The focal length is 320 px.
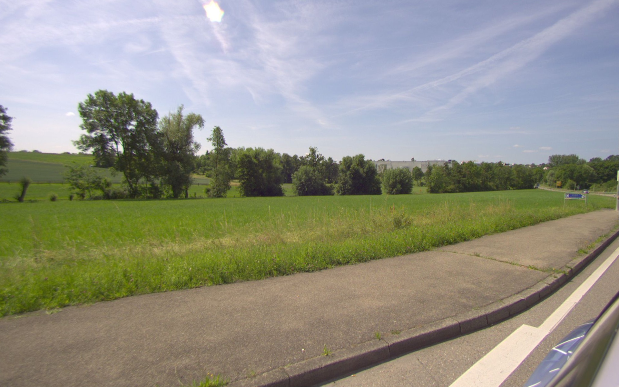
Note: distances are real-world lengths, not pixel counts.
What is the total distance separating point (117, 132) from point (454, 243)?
60.8 metres

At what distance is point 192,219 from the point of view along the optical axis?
18025 millimetres

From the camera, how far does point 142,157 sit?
59.2 metres

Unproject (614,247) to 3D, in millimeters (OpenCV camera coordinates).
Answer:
(8230, 1477, 8525)

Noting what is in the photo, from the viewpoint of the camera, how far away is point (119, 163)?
55.5 m

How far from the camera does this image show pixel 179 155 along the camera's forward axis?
65.4 metres

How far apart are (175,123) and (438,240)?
65.4 metres

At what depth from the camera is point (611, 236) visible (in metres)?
9.47

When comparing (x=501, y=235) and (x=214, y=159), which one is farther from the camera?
(x=214, y=159)

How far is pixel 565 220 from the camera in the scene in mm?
13744

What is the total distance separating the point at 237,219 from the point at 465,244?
12.5 meters

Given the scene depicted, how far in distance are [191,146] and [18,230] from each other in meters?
52.0

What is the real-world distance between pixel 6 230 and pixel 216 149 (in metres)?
58.0

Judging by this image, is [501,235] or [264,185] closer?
[501,235]

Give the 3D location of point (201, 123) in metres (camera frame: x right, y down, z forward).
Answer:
(-22.14, -13.74, 68.58)

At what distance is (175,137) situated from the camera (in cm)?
6319

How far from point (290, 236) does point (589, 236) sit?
8628 millimetres

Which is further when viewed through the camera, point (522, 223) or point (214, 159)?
point (214, 159)

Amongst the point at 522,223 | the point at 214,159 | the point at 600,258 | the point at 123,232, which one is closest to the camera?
the point at 600,258

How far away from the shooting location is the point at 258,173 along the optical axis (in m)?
78.3

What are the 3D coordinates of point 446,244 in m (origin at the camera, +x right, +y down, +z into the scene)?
(3.39, 1.26, 7.70)

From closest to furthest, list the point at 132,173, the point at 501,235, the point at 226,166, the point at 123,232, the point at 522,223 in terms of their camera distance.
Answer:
1. the point at 501,235
2. the point at 522,223
3. the point at 123,232
4. the point at 132,173
5. the point at 226,166

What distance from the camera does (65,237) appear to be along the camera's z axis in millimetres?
11883
